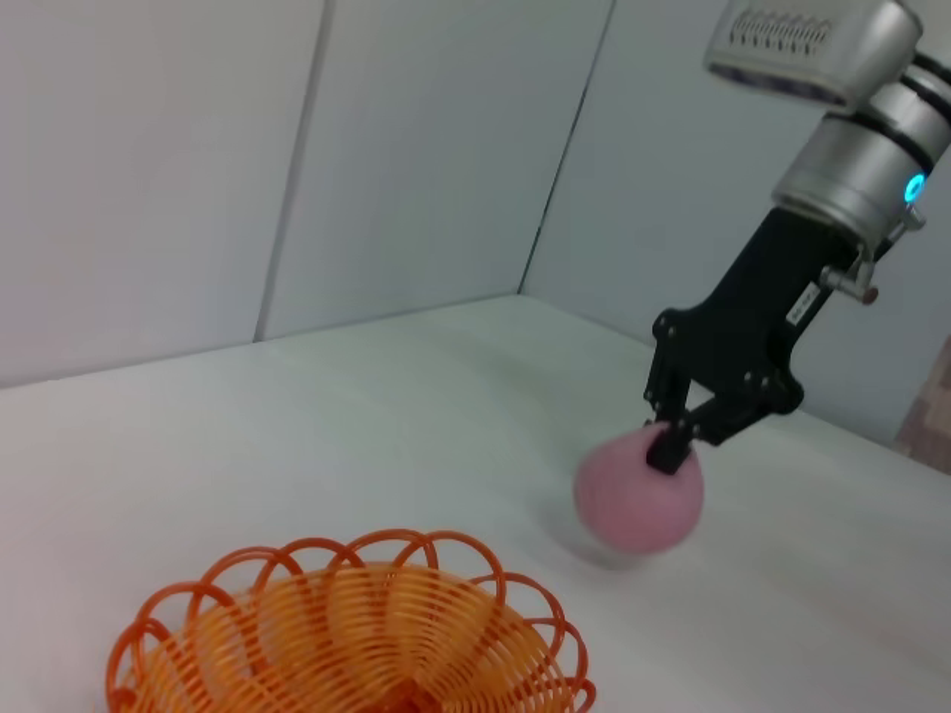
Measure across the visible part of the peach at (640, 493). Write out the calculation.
Actual span ≈ 6.7 cm
Opposite edges: (578, 516), (702, 471)
Span in pixels = √((702 − 578)² + (516 − 471)²) = 132 px
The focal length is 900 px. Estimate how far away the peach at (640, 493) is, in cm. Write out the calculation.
Depth = focal length × actual span ÷ span in pixels = 900 × 6.7 ÷ 132 = 45.7 cm
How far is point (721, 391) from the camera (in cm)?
42.4
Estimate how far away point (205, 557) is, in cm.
39.0
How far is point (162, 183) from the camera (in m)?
0.495
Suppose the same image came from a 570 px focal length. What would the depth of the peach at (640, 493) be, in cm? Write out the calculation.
Depth = focal length × actual span ÷ span in pixels = 570 × 6.7 ÷ 132 = 28.9 cm
